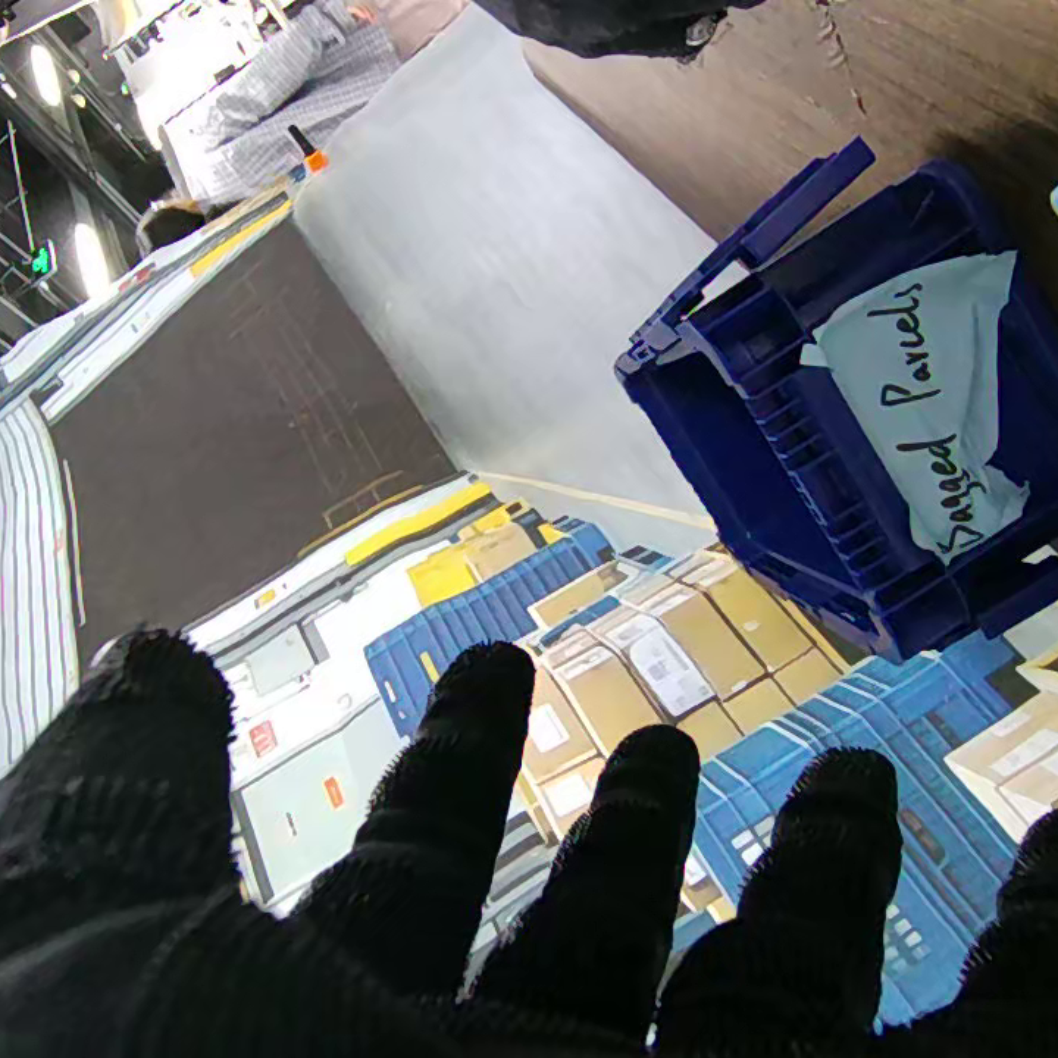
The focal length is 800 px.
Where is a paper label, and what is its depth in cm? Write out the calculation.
Pixel: (1045, 739)
Opposite edges: (995, 771), (1057, 732)
Size in the image = √((1057 − 995)² + (771 − 732)²) = 73 px
Actual size ≈ 4.9 cm
Distance = focal length × actual size / size in the image = 800 × 4.9 / 73 = 53.7 cm
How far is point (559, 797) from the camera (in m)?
0.552
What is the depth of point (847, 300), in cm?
35.2
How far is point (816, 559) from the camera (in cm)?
51.1
